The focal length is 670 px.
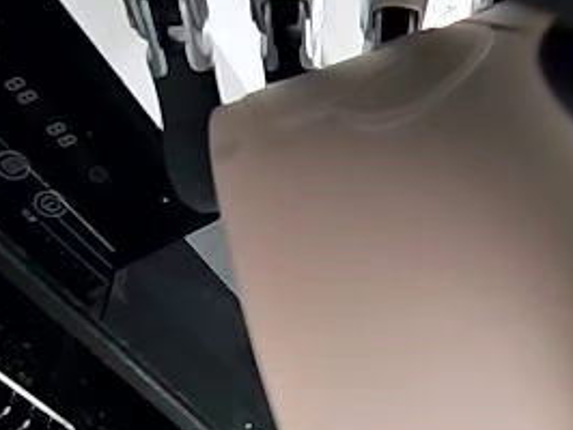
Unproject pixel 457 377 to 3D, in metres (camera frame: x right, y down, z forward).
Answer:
(0.023, 0.022, 0.090)

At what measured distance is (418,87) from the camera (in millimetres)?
100

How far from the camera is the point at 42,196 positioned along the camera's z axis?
0.346m

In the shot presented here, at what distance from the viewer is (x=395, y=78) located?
0.103 m

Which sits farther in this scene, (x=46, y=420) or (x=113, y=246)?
(x=46, y=420)

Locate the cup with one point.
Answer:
(436, 297)

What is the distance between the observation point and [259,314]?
0.097 m

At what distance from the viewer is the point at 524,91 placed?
0.092 meters

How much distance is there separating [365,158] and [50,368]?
383 millimetres

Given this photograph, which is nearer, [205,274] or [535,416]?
[535,416]

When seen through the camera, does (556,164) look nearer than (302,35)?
Yes

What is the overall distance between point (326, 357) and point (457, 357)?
0.018 metres

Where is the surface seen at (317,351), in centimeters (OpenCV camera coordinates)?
(0.4, 1.9, 9.4)

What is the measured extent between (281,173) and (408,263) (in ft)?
0.077

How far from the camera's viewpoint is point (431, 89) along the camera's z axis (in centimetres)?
9.8

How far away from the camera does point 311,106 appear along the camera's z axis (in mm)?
106

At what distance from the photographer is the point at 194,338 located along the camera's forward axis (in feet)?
1.325
